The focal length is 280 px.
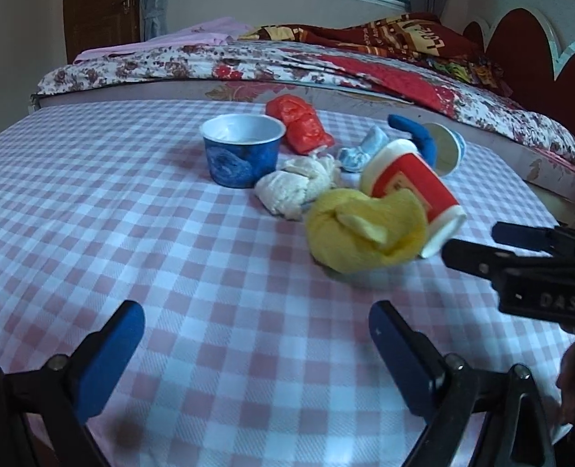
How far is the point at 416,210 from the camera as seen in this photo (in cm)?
15.1

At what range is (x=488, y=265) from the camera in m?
0.123

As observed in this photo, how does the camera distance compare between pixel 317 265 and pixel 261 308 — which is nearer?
pixel 261 308

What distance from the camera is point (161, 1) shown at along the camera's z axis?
1.289 metres

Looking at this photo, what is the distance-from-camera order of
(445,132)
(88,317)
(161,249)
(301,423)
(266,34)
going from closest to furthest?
1. (301,423)
2. (88,317)
3. (161,249)
4. (445,132)
5. (266,34)

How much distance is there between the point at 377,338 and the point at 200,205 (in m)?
0.183

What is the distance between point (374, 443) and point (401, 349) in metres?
0.069

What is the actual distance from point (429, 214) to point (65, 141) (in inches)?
18.99

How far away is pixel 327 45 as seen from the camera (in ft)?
3.507

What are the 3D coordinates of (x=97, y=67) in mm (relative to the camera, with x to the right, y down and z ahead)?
(-462, -418, 484)

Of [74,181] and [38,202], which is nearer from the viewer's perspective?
[38,202]

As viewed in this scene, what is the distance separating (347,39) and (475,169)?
124.5 centimetres

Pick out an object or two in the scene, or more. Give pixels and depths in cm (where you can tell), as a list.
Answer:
- red headboard (537,50)
- red cup (418,189)
- floral cover (263,60): 49.4 cm
- checked tablecloth (126,233): 19.6 cm
- yellow wad (363,233): 15.4 cm

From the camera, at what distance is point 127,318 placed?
9.0 cm

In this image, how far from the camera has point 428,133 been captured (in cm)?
28.5

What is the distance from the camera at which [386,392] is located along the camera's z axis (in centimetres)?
12.9

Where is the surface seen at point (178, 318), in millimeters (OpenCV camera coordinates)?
(-63, 51, 150)

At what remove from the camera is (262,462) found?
97 mm
